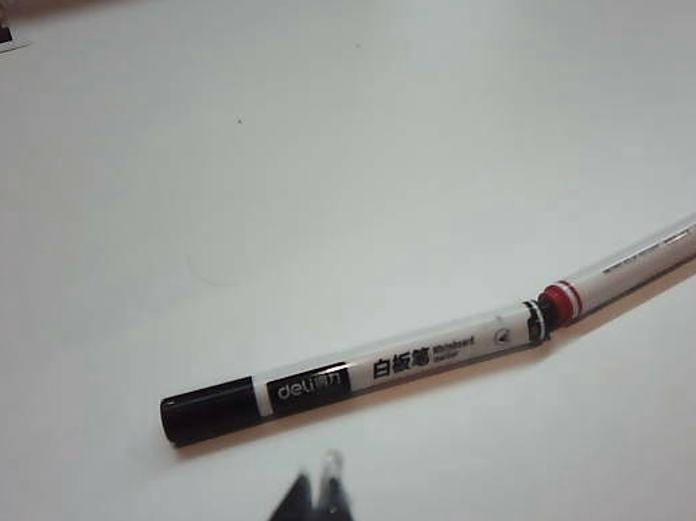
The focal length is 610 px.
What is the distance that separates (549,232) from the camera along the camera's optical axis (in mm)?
273

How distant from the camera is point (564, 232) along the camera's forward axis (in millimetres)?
272

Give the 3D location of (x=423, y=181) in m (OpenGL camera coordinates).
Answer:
(0.038, 0.040, -0.309)

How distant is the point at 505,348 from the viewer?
0.221m

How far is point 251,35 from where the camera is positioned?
0.455m

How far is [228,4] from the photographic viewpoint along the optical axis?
0.503 m

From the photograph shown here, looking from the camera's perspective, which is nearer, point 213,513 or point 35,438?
point 213,513

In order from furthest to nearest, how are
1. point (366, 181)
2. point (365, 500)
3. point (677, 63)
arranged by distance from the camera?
point (677, 63) → point (366, 181) → point (365, 500)

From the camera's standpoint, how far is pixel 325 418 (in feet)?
0.703

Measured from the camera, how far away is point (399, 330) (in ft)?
0.785

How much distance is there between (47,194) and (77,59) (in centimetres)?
16.5

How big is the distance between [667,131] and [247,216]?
0.228 metres

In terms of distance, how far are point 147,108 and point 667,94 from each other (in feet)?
1.028

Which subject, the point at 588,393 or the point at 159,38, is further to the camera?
the point at 159,38

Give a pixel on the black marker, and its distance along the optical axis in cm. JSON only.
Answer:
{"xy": [352, 383], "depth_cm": 21.3}

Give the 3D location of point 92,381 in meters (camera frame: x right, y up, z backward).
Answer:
(-0.096, -0.046, -0.236)

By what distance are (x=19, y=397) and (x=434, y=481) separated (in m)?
0.155

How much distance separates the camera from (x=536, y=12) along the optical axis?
0.448 metres
